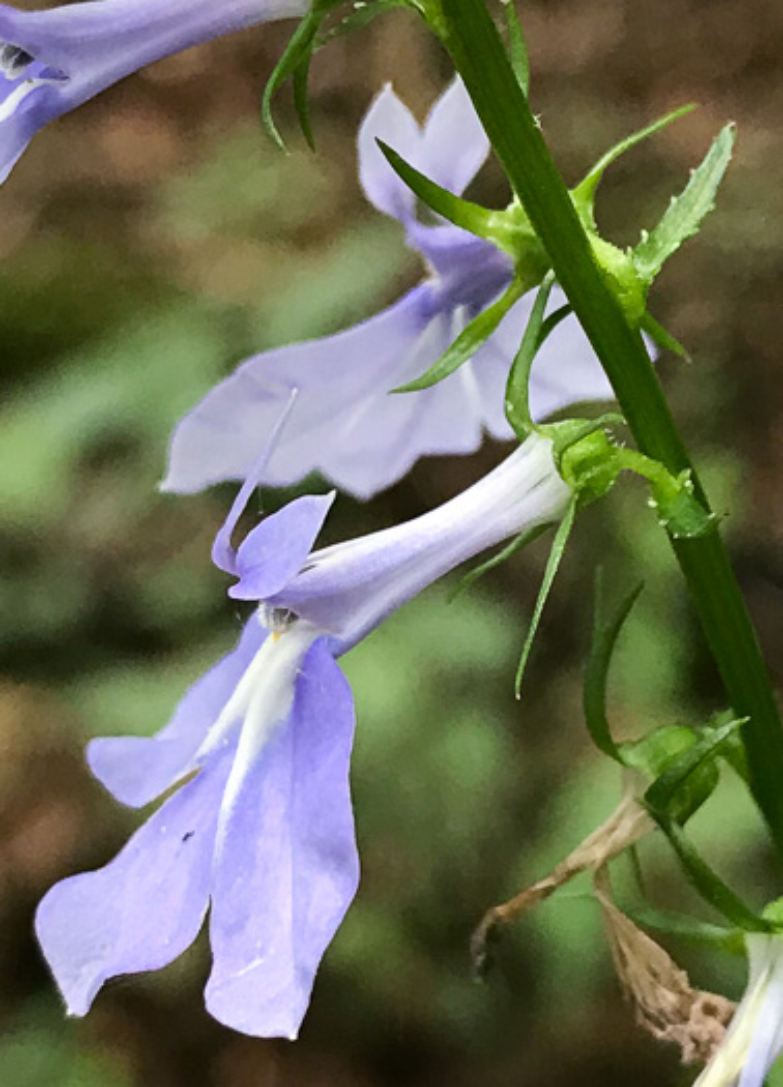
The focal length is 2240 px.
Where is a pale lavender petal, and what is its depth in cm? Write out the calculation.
Pixel: (284, 862)
Edge pixels: (251, 1032), (322, 642)
Apparent size = √((322 - 251)² + (1032 - 642)²) = 396 px
Physical size ≈ 1.3 cm
Depth = focal length × physical size / apparent size = 2240 × 1.3 / 396 = 7.4 cm
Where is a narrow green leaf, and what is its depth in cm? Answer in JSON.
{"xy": [545, 591], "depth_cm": 7.7}
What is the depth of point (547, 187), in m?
0.079
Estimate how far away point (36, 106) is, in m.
0.080
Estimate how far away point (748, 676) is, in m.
0.084
